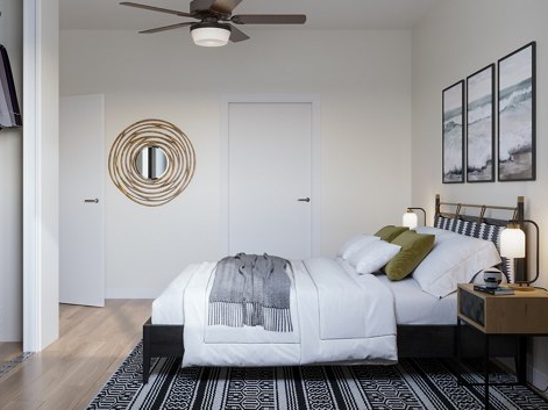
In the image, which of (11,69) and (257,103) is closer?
(11,69)

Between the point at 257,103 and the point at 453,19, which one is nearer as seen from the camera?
the point at 453,19

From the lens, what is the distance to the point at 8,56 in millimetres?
3958

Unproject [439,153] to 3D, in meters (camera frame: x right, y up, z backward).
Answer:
(1.39, 0.43, -5.04)

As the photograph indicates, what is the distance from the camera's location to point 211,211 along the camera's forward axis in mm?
5943

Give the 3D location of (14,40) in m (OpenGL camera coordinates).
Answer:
(-1.77, 1.13, -4.02)

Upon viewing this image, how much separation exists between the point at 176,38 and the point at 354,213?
2.48 metres

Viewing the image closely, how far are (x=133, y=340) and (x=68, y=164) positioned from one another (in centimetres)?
224

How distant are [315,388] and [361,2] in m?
3.35

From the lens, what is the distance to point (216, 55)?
5.89 m

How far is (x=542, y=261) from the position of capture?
320cm

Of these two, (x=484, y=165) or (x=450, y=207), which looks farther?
(x=450, y=207)

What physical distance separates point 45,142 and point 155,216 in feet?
6.80

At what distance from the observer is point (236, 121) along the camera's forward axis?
5934 mm

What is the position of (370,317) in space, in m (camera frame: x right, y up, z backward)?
(0.52, -0.61, -3.22)

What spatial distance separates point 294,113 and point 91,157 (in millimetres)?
2032

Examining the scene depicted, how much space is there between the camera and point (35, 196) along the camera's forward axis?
388cm

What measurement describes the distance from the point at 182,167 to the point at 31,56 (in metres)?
2.24

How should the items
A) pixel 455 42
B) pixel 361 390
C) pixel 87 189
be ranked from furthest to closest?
pixel 87 189
pixel 455 42
pixel 361 390

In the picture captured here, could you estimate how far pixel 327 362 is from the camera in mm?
3213

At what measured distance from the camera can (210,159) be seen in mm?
5924

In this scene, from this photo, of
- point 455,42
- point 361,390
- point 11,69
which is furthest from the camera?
point 455,42

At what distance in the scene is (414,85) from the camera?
230 inches
